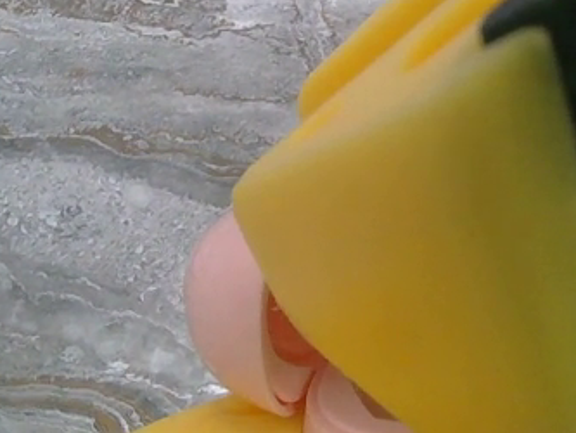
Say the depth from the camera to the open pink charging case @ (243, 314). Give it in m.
around 0.071 m
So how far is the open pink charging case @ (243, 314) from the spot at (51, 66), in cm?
around 28.0 cm
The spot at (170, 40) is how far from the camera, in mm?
around 358 mm
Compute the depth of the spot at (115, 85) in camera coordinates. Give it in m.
around 0.325 m
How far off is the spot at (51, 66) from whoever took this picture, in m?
around 0.319 m
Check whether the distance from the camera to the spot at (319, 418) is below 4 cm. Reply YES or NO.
NO
